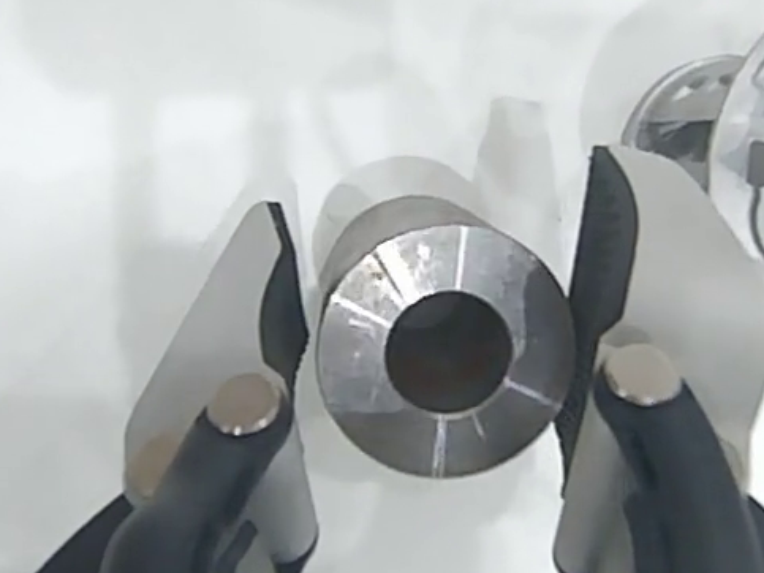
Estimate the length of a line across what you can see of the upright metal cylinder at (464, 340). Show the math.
Physical span ≈ 3.3 cm
Edges: (317, 325), (572, 351)
Apparent span = √((572 − 317)² + (351 − 325)²) = 256 px
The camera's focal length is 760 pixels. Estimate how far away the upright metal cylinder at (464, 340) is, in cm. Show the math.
Depth = focal length × physical span / apparent span = 760 × 3.3 / 256 = 9.8 cm
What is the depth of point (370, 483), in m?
0.161
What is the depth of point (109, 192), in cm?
14.7
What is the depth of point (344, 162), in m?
0.153
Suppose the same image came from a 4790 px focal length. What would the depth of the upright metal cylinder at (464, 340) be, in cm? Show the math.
Depth = focal length × physical span / apparent span = 4790 × 3.3 / 256 = 61.7 cm
